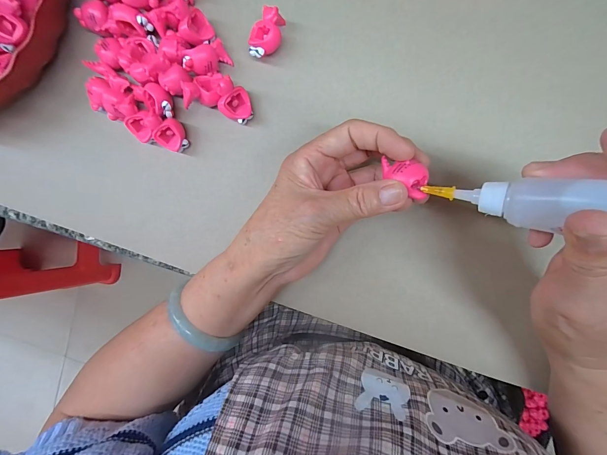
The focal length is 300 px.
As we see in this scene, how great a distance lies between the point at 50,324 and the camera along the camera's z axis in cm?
139.5

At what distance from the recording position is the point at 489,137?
0.758ft

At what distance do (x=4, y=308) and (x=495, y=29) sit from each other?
167.3 cm

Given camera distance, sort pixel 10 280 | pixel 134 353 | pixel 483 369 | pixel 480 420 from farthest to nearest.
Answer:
pixel 10 280, pixel 483 369, pixel 134 353, pixel 480 420

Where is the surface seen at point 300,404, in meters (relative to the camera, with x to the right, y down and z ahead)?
(-0.002, 0.105, 0.177)

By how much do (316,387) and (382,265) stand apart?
108 mm

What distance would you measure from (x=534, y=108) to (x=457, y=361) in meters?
0.210

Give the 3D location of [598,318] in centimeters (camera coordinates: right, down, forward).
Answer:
(13.6, 4.2, 13.6)

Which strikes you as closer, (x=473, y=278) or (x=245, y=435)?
(x=245, y=435)

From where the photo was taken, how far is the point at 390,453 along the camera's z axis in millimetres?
155

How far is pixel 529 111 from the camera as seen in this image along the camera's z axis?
0.226m

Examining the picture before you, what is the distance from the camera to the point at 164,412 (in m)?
0.241

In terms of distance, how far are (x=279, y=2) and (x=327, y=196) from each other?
183 millimetres

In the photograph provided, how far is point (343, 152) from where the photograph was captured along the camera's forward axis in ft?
0.636

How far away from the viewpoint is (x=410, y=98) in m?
0.236

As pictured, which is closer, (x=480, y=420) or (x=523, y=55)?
(x=480, y=420)

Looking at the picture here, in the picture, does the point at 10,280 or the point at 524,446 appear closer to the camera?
the point at 524,446

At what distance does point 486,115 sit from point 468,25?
0.071 meters

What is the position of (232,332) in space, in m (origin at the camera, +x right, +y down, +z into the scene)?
(-0.055, 0.081, 0.230)

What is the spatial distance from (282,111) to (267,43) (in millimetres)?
50

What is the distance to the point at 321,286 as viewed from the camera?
252 millimetres

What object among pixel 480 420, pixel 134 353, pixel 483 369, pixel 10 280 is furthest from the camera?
pixel 10 280

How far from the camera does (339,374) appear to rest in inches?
7.82
